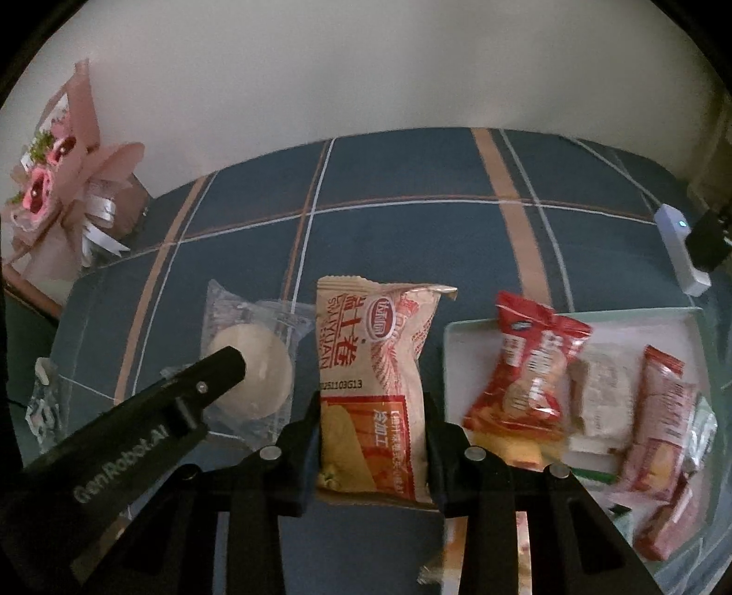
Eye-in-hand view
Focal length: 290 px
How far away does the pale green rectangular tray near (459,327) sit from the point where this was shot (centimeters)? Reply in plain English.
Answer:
In camera coordinates, the pale green rectangular tray near (459,327) has a depth of 17.7 cm.
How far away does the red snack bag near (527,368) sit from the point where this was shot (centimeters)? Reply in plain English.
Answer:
In camera coordinates, the red snack bag near (527,368) has a depth of 14.3 cm.
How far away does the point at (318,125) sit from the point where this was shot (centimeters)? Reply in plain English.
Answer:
In camera coordinates, the point at (318,125) has a depth of 34.9 cm.
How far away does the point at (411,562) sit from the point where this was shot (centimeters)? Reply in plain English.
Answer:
In camera coordinates, the point at (411,562) has a depth of 12.8 cm.
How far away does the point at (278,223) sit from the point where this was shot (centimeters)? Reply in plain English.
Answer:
In camera coordinates, the point at (278,223) has a depth of 29.5 cm.
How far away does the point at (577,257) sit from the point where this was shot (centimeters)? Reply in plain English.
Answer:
In camera coordinates, the point at (577,257) has a depth of 21.3 cm.
